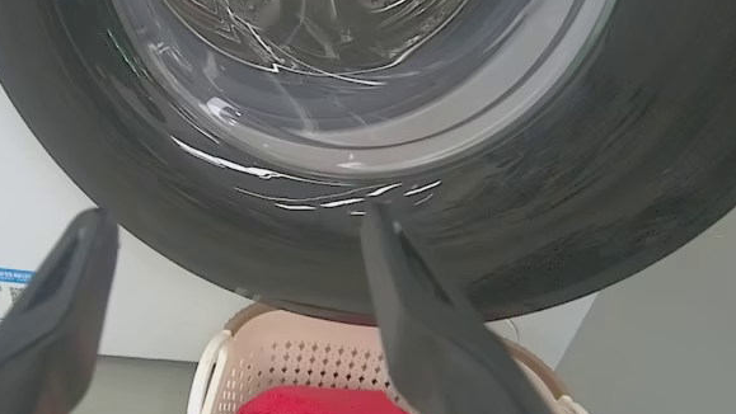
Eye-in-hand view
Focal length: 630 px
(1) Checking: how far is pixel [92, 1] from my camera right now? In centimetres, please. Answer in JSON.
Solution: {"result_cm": 38.2}
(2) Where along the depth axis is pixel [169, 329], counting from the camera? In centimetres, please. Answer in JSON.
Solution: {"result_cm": 59.3}
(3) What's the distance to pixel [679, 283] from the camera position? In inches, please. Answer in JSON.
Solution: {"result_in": 36.0}
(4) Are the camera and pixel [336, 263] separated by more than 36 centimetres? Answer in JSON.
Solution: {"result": true}
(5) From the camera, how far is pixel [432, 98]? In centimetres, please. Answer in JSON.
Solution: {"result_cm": 47.8}
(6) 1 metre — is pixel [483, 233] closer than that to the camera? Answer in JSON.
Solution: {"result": true}
